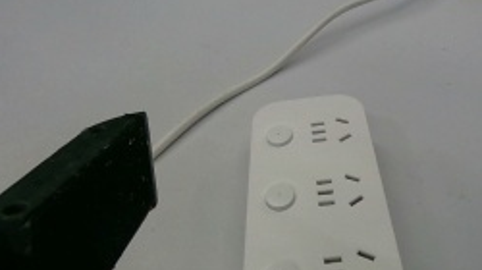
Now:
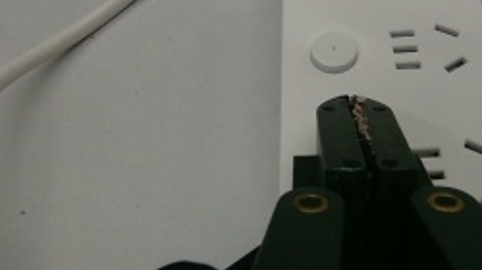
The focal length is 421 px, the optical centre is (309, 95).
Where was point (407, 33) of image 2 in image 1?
[327, 181]
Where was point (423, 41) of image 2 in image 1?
[337, 186]
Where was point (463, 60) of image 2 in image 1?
[361, 197]
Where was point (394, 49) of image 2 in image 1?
[318, 192]
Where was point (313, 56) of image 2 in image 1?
[266, 201]
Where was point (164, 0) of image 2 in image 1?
[173, 160]
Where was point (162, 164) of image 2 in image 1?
out of view
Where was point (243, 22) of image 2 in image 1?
[228, 173]
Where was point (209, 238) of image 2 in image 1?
out of view
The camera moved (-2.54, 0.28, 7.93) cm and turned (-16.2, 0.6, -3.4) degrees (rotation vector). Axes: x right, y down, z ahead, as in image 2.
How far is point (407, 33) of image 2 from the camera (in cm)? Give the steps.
In image 1: (327, 181)
Lens distortion: small
Corrected for the turn = (327, 181) rotated by (16.2, -0.6, 3.4) degrees = (321, 62)
Disparity in x = 321 − 407 = -86 px
Pixels from centre = 321 − 309 = 12 px
Depth = (focal length × move right − pixels from centre × move ahead) / disparity = (421 × (-2.54) − 12 × 7.93) / (-86) = (-1069.34 − 95.16) / (-86) = -1164.5 / (-86) = 13.5 cm
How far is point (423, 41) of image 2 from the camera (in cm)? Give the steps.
In image 1: (337, 186)
Lens distortion: small
Corrected for the turn = (337, 186) rotated by (16.2, -0.6, 3.4) degrees = (330, 67)
Disparity in x = 330 − 423 = -93 px
Pixels from centre = 330 − 309 = 21 px
Depth = (focal length × move right − pixels from centre × move ahead) / disparity = (421 × (-2.54) − 21 × 7.93) / (-93) = (-1069.34 − 166.53) / (-93) = -1235.87 / (-93) = 13.3 cm
